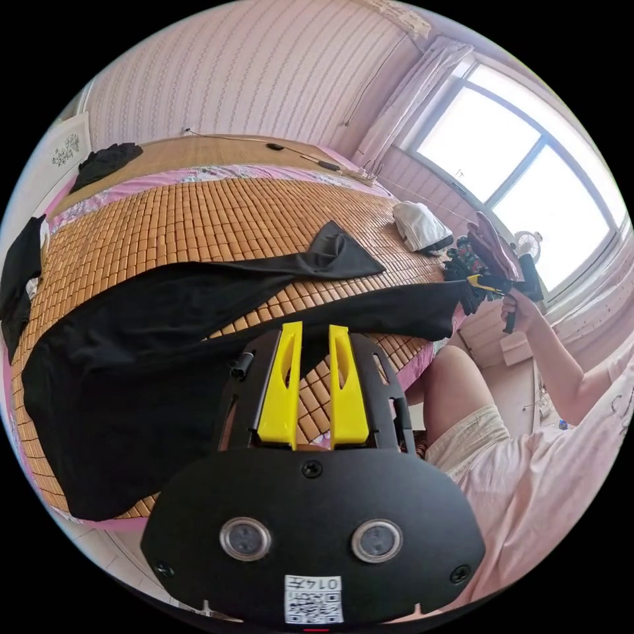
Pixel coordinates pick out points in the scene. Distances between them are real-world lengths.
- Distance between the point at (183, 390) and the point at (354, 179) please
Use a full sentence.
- The straight-line distance between the point at (183, 390) and the point at (354, 179) is 143.8 cm.
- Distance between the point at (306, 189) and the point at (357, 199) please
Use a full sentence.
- The straight-line distance between the point at (306, 189) and the point at (357, 199) is 29.7 cm.
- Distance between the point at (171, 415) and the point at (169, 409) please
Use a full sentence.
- The straight-line distance between the point at (171, 415) and the point at (169, 409) is 1.0 cm.
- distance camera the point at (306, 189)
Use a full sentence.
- The camera is separated from the point at (306, 189) by 67.9 cm.
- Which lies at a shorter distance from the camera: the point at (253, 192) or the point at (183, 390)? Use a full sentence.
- Depth-wise, of the point at (253, 192) and the point at (183, 390), the nearer is the point at (183, 390).
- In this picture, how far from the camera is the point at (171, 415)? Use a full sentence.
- Seen from the camera, the point at (171, 415) lies at a depth of 19.8 cm.
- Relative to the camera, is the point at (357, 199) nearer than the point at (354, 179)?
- Yes
